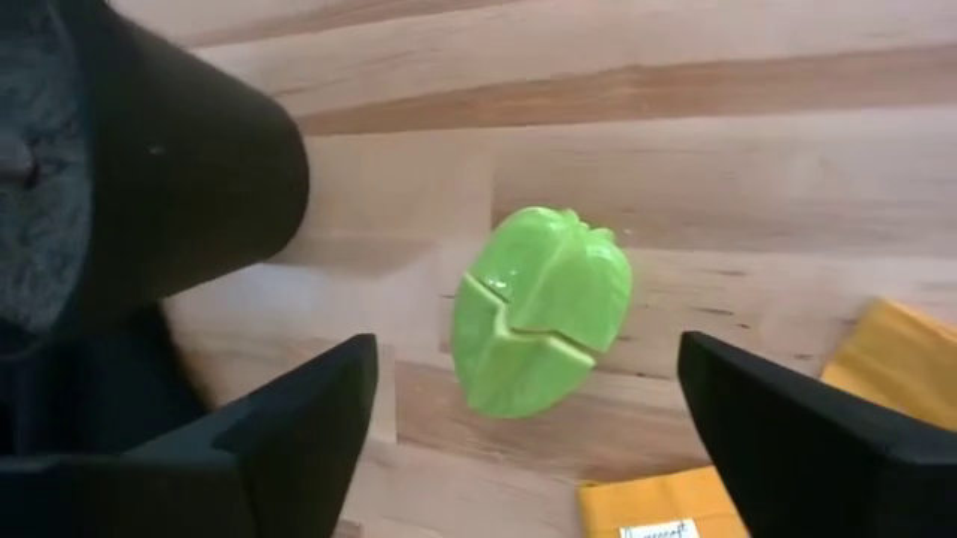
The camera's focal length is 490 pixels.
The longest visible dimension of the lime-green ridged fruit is 7 cm.
